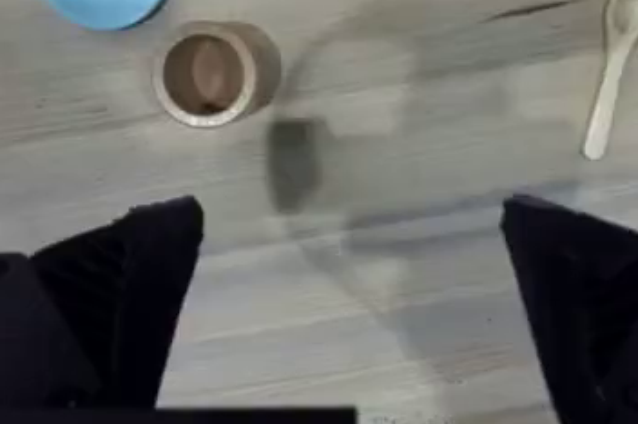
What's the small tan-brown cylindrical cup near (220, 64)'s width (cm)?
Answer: Roughly 5.6 centimeters
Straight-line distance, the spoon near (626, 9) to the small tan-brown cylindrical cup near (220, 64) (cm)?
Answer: Roughly 25.5 centimeters
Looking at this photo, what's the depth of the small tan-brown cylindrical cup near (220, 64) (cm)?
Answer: Roughly 38.0 centimeters
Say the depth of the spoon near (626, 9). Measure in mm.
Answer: Roughly 418 millimeters
